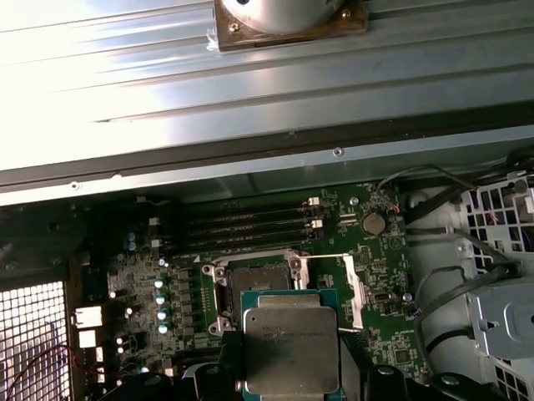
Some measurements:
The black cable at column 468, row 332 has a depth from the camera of 0.30 m.
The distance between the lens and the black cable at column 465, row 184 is 0.30 m.
